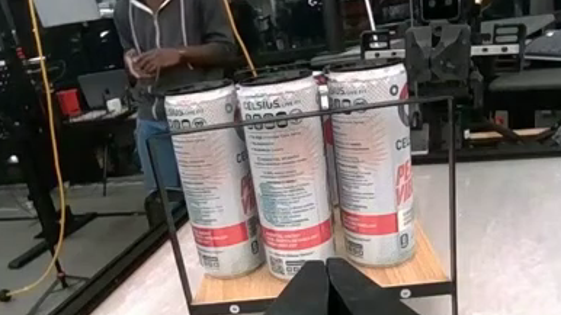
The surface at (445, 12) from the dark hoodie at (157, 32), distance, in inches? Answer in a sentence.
The distance is about 60.9 inches.
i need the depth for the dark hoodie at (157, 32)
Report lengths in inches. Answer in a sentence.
The depth is 74.9 inches.
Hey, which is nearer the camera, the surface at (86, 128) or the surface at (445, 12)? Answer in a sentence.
The surface at (445, 12) is in front.
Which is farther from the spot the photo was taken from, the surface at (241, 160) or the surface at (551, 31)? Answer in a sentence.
The farther one is the surface at (551, 31).
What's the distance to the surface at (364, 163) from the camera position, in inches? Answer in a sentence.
The depth is 13.4 inches.
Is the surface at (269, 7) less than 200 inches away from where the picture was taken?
yes
